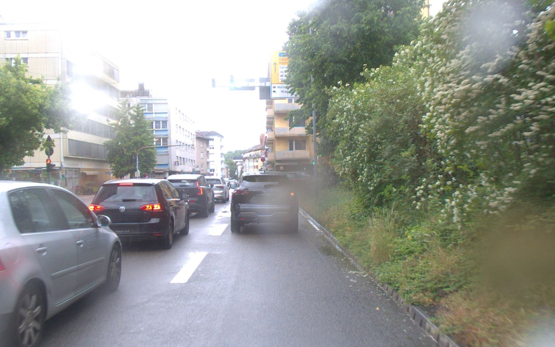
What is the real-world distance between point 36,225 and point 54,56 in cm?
6254

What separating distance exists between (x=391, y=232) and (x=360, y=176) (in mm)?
3557

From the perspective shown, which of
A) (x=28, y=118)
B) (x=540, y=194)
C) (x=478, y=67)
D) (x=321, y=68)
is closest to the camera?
(x=540, y=194)

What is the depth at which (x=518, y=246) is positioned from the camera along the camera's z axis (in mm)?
5196

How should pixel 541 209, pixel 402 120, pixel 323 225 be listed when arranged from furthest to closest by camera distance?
pixel 323 225 > pixel 402 120 > pixel 541 209

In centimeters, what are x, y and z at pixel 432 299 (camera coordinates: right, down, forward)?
(173, 134, 578)

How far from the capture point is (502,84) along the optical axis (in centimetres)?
513

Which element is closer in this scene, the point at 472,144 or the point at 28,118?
the point at 472,144

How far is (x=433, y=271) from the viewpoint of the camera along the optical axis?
6155 mm

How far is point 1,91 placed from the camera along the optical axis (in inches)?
1091

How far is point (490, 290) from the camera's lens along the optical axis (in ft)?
15.5

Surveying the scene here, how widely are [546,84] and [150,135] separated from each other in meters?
73.0

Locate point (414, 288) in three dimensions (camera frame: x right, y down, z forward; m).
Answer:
(1.62, 1.29, 6.14)

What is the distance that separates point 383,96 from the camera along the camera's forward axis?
9.79 m

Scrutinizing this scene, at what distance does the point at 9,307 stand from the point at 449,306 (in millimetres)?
3819

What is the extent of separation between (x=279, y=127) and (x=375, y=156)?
183 feet

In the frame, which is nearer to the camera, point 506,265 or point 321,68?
point 506,265

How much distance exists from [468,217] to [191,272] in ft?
13.8

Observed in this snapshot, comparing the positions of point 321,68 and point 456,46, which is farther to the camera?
point 321,68

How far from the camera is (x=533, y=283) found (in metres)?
4.38

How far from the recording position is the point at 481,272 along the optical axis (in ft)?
16.9

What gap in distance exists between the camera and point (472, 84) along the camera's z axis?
542 cm

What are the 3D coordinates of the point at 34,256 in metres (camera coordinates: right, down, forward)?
(-1.96, 0.64, 4.18)
